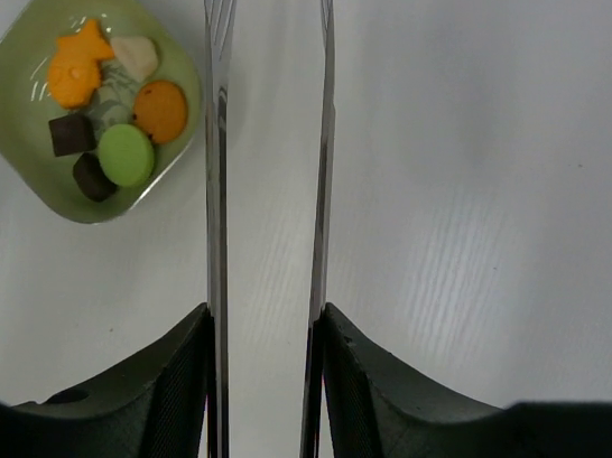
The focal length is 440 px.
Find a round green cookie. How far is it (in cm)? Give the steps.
Position in the image: (124, 150)
Edge pixels: (126, 124), (126, 186)
Apparent span = 186 - 124 = 62 px
True span ≈ 4.2 cm
Distance from the camera = focal length × true span / apparent span = 440 × 4.2 / 62 = 29.8 cm
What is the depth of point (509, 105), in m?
0.281
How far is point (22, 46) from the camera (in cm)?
30.5
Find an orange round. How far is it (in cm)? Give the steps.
Position in the image: (159, 105)
Edge pixels: (160, 81), (160, 143)
Apparent span = 143 - 81 = 62 px
True span ≈ 4.2 cm
Distance from the camera = focal length × true span / apparent span = 440 × 4.2 / 62 = 29.8 cm
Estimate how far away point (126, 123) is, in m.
0.316
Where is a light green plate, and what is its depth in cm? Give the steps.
Position in the image: (18, 108)
Edge pixels: (13, 24), (163, 173)
Apparent span = √((163 - 13)² + (173 - 24)²) = 211 px
True span ≈ 14.1 cm
Distance from the camera = focal length × true span / apparent span = 440 × 14.1 / 211 = 29.4 cm
